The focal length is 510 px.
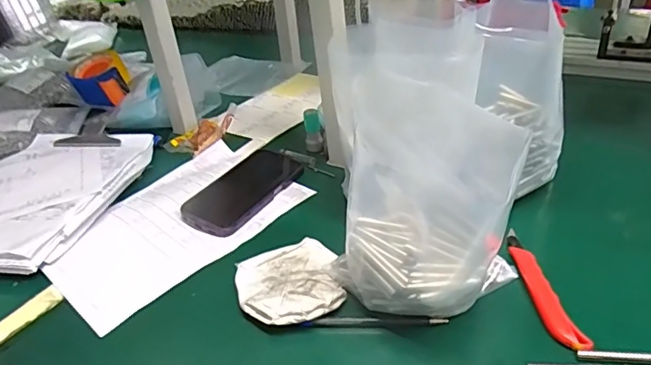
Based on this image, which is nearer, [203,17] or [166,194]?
[166,194]

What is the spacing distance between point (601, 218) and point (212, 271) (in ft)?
1.41

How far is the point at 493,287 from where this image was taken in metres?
0.49

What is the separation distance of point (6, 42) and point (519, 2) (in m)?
1.76

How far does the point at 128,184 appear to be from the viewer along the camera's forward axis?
2.390ft

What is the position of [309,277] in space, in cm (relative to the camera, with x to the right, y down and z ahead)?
(-1.6, 9.5, 51.4)

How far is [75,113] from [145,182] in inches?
16.23

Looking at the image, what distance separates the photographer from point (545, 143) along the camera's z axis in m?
0.55

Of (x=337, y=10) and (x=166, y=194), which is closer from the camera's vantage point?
(x=337, y=10)

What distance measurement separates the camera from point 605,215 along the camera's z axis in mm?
568

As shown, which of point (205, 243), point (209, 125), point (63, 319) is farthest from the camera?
point (209, 125)

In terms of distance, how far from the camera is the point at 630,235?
538mm

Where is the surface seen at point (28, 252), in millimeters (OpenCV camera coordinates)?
(-336, 80, 581)

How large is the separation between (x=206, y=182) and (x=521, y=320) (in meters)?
0.43

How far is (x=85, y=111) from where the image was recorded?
104.3cm

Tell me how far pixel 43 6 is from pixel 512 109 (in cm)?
187.2

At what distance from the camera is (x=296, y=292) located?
0.48 meters

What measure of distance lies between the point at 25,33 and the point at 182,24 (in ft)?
2.01

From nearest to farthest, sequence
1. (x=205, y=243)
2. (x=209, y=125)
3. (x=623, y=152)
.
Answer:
(x=205, y=243)
(x=623, y=152)
(x=209, y=125)

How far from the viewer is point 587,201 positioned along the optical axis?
0.59 meters

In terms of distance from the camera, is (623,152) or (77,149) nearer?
(623,152)

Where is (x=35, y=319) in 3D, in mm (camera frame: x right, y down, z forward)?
(-297, 141, 527)

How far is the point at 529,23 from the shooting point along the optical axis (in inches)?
22.09
